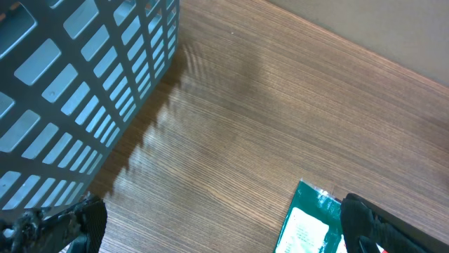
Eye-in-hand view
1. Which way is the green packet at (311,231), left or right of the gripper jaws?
Pretty sure it's right.
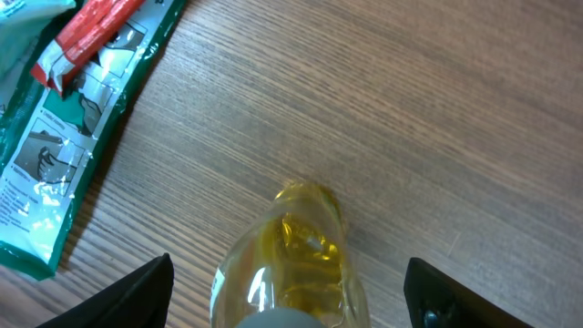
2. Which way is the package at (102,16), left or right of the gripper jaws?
Pretty sure it's left.
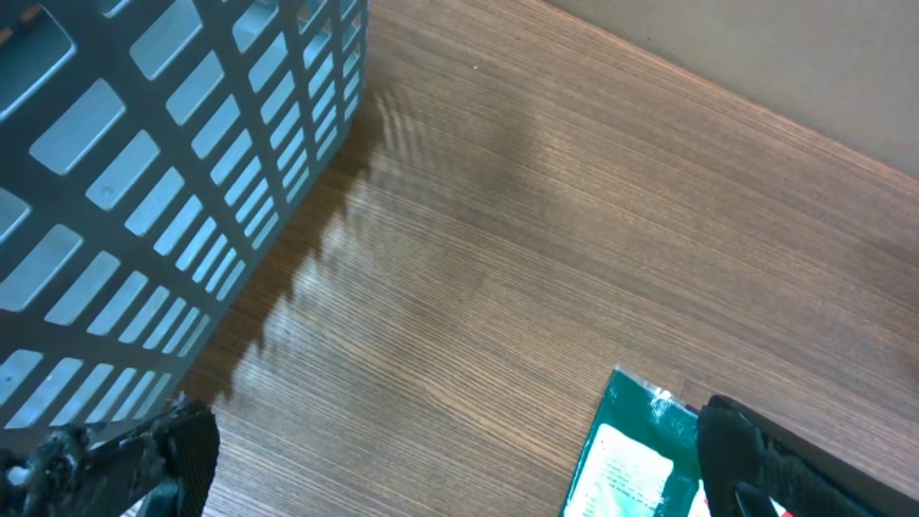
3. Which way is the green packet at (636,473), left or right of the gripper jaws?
Pretty sure it's right.
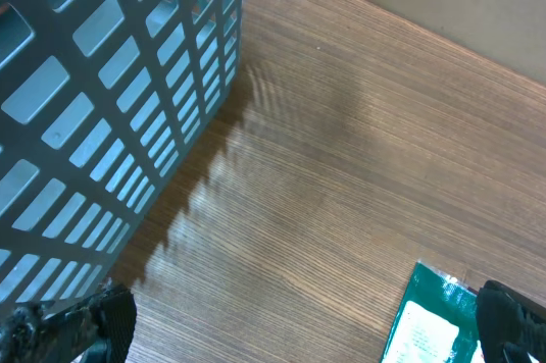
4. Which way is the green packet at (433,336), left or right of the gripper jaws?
Pretty sure it's right.
